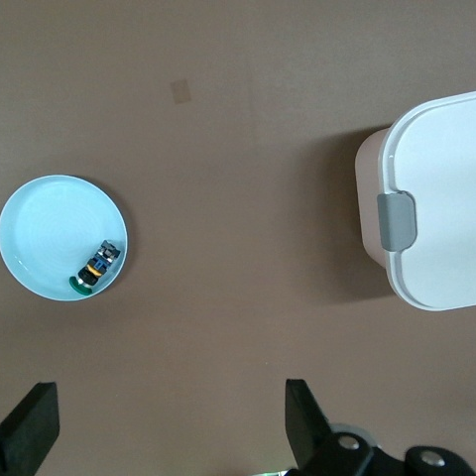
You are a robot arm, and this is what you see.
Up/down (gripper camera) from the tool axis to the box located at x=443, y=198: Up
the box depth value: 412 millimeters
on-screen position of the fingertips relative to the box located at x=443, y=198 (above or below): Below
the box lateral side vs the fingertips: Right
